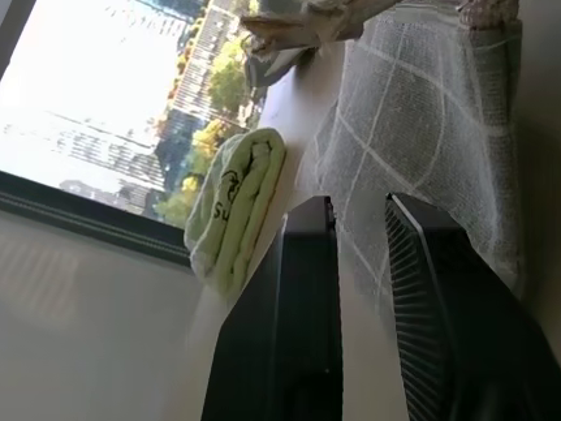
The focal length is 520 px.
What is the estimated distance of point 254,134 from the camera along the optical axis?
44.5 cm

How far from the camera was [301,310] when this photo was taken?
6.8cm

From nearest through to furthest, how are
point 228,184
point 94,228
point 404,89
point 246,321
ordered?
point 246,321 → point 404,89 → point 228,184 → point 94,228

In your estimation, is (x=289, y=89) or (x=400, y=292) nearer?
(x=400, y=292)

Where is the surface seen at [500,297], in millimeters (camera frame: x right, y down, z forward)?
(29, 12, 67)

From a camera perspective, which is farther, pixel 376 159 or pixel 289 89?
pixel 289 89

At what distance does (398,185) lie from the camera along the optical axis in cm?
18.6

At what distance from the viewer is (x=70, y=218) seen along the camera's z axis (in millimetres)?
818

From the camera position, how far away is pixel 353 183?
0.22 m

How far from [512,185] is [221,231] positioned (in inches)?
12.61

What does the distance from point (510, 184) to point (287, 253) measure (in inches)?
3.11

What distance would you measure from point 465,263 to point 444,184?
88mm

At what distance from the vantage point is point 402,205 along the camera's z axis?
95 mm

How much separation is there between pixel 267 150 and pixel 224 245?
0.294 ft

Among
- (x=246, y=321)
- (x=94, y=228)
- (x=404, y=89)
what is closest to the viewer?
(x=246, y=321)

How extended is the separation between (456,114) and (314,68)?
31.5cm

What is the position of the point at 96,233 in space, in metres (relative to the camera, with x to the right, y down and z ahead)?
(-0.274, 0.034, 0.791)

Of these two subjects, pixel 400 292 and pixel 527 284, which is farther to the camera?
pixel 527 284

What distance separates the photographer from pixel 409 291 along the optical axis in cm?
7.9

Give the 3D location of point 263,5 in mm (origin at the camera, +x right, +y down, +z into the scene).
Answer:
(-16, -191, 470)

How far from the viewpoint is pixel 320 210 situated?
89mm

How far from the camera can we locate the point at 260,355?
0.06 metres

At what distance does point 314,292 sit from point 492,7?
91 mm
